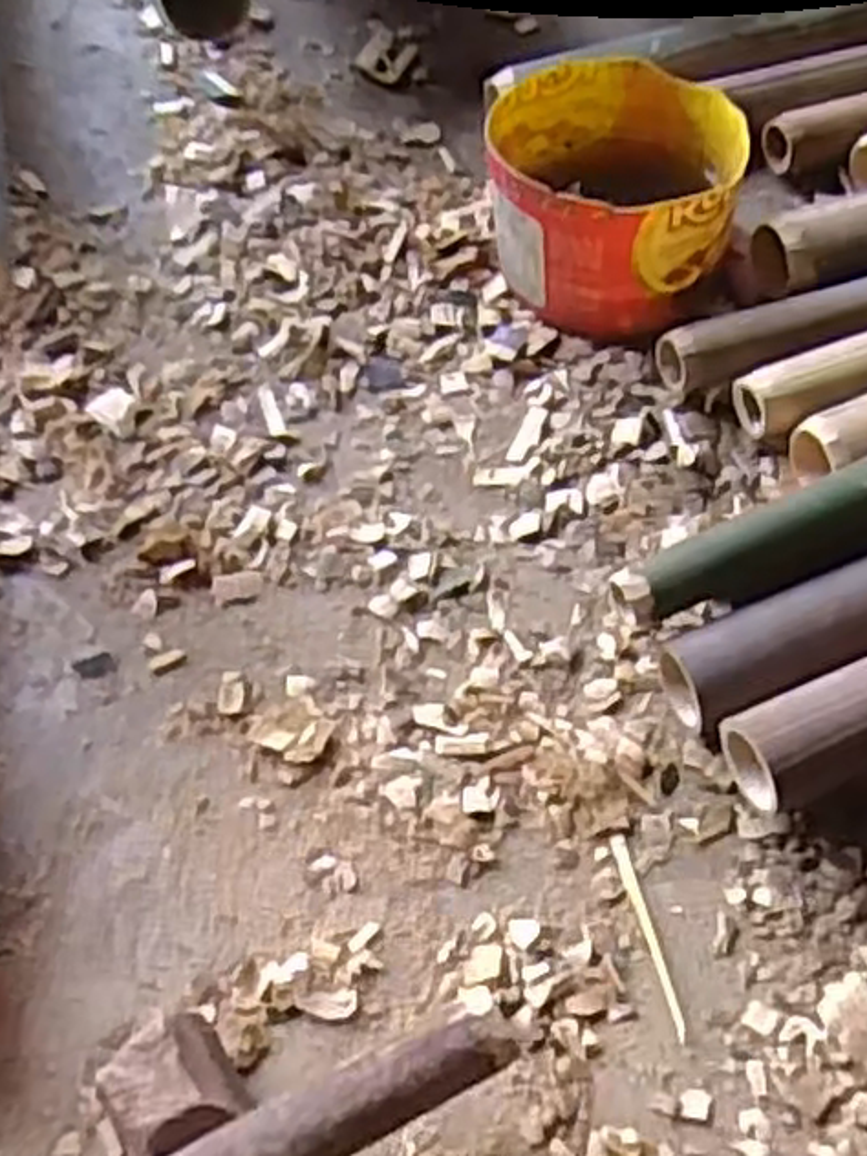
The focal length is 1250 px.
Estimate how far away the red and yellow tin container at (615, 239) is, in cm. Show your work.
Edge pixels: (617, 57), (617, 340)
Physical span ≈ 17.9 cm
Apparent span = 340 − 57 = 283 px
Depth = focal length × physical span ÷ apparent span = 1250 × 17.9 ÷ 283 = 79.1 cm
